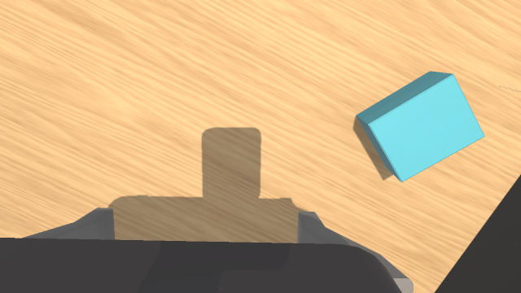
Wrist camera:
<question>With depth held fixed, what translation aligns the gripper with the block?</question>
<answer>11.3 centimetres to the right, then 4.3 centimetres up</answer>
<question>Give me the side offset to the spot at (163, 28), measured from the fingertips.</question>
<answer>3.5 centimetres to the left</answer>
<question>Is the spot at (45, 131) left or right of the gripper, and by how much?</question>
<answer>11.8 centimetres to the left</answer>
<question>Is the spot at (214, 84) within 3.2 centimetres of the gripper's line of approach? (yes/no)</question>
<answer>no</answer>
